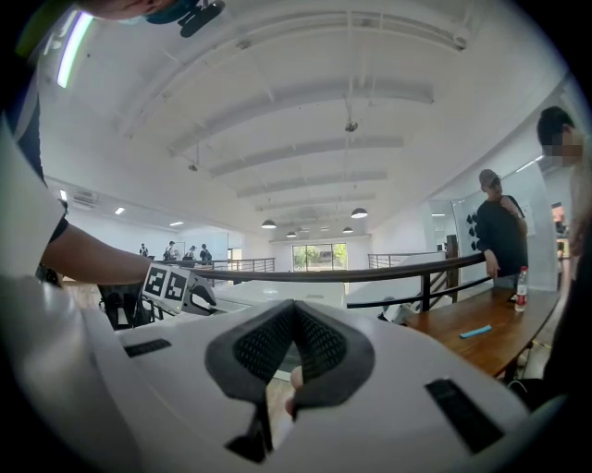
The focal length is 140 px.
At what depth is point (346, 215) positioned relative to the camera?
6.589 meters

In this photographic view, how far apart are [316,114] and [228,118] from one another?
5.569ft

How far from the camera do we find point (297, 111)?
6.984 ft

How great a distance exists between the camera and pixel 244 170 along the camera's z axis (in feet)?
12.827

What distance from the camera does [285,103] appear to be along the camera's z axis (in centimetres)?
181.9

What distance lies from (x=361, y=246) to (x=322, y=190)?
3398 mm

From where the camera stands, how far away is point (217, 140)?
8.561 feet

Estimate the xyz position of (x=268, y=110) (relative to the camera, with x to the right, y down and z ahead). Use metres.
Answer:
(-0.491, -2.097, 1.896)

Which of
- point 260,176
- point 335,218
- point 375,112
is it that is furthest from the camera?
point 335,218

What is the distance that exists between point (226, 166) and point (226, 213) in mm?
2070

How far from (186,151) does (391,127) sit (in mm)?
4766

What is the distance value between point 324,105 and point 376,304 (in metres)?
3.059

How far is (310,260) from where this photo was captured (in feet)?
22.182

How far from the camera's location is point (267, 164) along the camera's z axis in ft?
12.326

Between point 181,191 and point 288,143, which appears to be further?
point 181,191

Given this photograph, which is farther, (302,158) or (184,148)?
(302,158)

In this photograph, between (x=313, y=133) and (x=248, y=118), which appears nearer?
(x=248, y=118)

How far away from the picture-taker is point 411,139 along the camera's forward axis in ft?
7.876

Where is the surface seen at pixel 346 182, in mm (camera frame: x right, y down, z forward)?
(1667, -1728, 4451)

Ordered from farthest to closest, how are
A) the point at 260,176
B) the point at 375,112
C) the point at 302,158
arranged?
the point at 260,176, the point at 302,158, the point at 375,112

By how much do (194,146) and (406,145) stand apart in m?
5.170

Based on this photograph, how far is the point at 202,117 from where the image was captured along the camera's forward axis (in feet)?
6.052

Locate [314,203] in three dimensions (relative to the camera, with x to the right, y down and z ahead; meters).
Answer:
(0.720, -1.212, 5.638)
